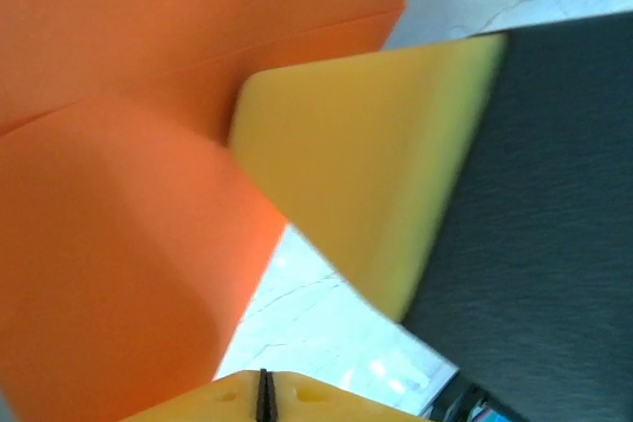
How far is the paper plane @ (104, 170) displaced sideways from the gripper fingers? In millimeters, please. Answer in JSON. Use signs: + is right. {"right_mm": -23}
